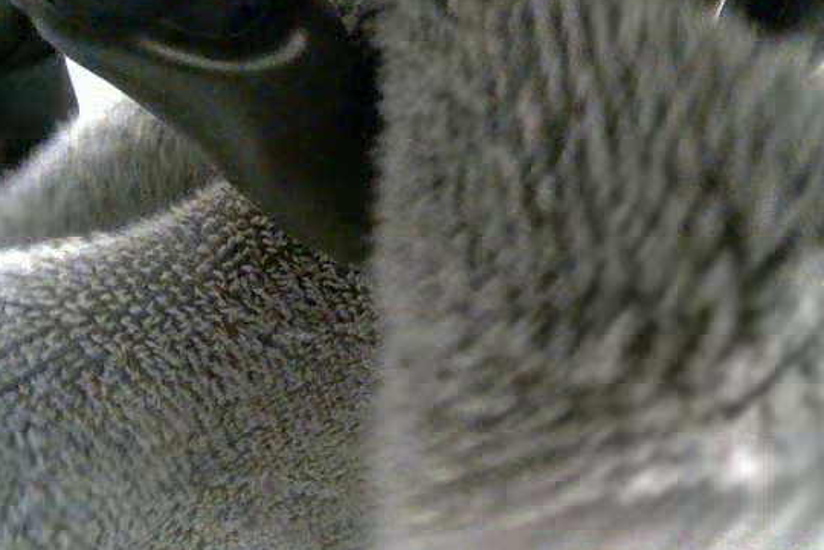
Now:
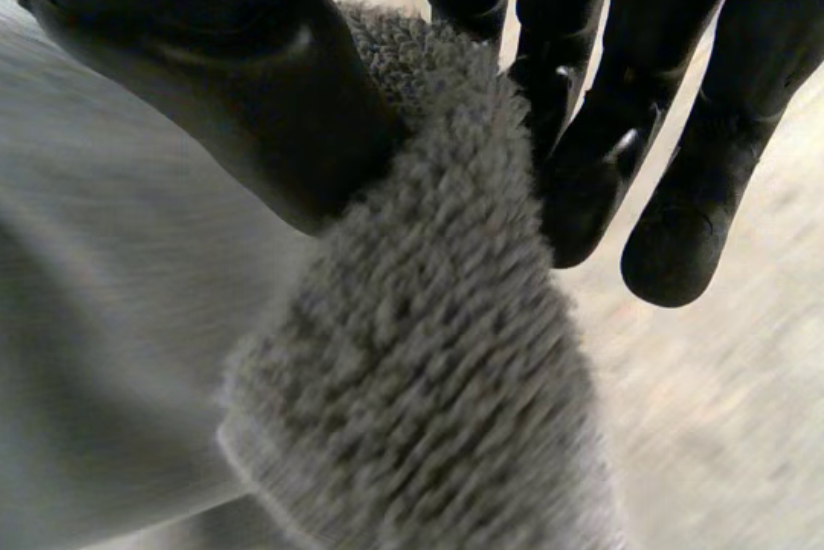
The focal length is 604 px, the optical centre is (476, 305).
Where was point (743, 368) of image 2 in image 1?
out of view
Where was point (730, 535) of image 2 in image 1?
out of view
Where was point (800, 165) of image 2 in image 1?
out of view
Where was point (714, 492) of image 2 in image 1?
out of view
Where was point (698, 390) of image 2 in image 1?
out of view
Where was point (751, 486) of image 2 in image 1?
out of view
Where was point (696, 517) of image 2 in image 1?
out of view
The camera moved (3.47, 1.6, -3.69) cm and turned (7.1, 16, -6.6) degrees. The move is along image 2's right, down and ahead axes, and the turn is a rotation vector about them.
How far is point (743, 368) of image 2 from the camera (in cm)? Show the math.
Same point in image 1: out of view, so can't triangulate
Depth by eye ~ 54.3 cm
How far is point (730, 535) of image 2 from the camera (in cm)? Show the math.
Same point in image 1: out of view, so can't triangulate
Depth by eye ~ 53.5 cm
